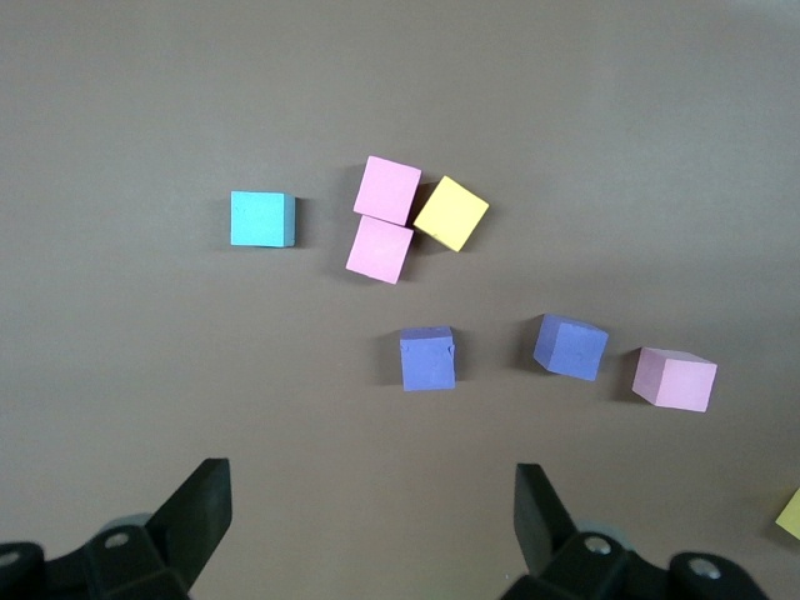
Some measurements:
If you edit the photo so the yellow cube at [448, 218] and the pebbly-skinned purple foam cube at [570, 344] trade places, would the pebbly-skinned purple foam cube at [570, 344] then be on the right or left of the yellow cube at [448, 218]? Left
Does a push to the left in the image carry the purple block at [381, 243] toward or away from the pink block at [673, 380]? Away from
If the robot kept only the left half of the image, would the pebbly-skinned purple foam cube at [570, 344] still be visible? No
Would pulling the purple block at [381, 243] toward the pink block at [673, 380] mean dragging it to the right in the image? Yes
